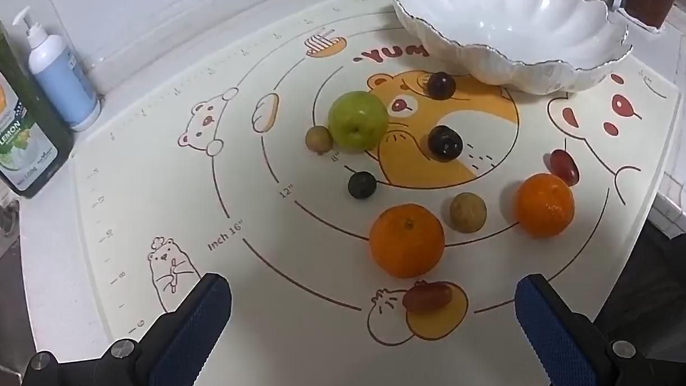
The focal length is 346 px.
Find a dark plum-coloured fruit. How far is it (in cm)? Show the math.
Pixel: (445, 142)
Edges: (428, 135), (460, 154)
Size in pixels = √((460 - 428)² + (154 - 135)²) = 37 px
True size ≈ 3.0 cm
Distance = focal length × true size / size in pixels = 346 × 3.0 / 37 = 28.1 cm
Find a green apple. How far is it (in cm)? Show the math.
Pixel: (359, 121)
Edges: (327, 121), (389, 121)
Size in pixels = 389 - 327 = 62 px
True size ≈ 4.9 cm
Distance = focal length × true size / size in pixels = 346 × 4.9 / 62 = 27.3 cm
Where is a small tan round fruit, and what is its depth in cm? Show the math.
Pixel: (468, 213)
Edges: (467, 192), (467, 233)
Size in pixels = 233 - 192 = 41 px
True size ≈ 2.8 cm
Distance = focal length × true size / size in pixels = 346 × 2.8 / 41 = 23.6 cm
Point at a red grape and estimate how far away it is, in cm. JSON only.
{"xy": [565, 167], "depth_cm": 25.4}
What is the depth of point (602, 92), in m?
0.333
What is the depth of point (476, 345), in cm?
19.2
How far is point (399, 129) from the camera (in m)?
0.303
